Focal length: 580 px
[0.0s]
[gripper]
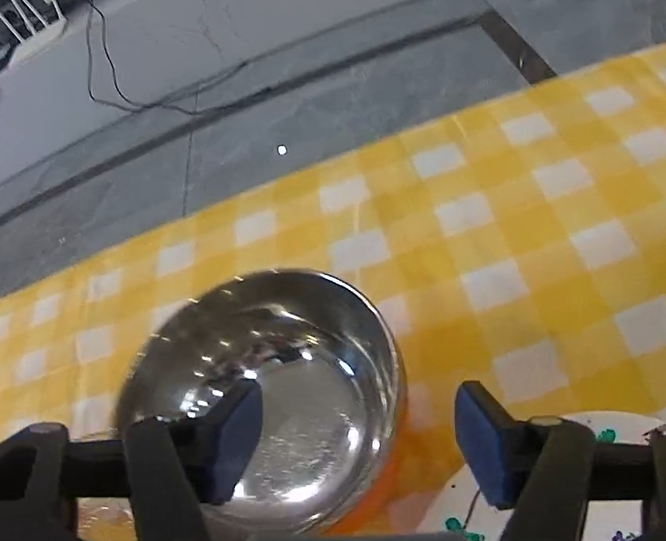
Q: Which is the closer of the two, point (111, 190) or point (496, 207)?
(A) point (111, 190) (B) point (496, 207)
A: B
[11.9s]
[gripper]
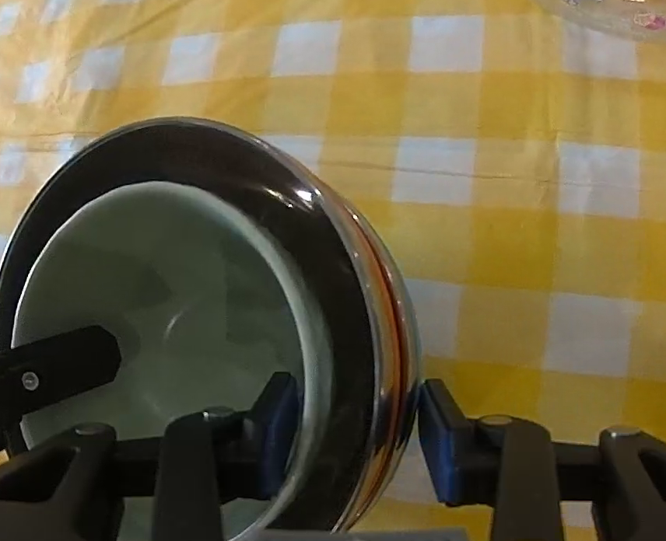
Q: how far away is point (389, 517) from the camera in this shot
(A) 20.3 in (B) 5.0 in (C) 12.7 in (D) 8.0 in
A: D
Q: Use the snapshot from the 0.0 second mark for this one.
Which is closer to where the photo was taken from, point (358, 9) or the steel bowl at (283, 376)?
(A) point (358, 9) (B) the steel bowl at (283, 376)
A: B
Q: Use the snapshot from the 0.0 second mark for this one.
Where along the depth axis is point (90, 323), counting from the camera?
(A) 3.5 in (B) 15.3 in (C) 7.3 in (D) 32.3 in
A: B
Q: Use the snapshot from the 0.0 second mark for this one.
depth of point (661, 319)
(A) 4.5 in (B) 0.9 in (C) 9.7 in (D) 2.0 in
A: C
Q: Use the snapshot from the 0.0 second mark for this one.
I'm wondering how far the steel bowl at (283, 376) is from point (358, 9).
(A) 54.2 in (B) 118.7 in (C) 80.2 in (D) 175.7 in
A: A
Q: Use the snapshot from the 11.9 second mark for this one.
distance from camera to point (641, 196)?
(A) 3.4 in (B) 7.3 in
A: B
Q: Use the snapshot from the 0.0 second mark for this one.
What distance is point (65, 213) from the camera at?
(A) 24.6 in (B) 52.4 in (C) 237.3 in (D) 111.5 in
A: B
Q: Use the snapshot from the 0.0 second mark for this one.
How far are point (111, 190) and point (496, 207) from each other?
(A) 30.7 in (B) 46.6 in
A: B
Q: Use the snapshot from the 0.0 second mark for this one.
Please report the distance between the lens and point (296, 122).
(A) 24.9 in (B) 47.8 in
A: B
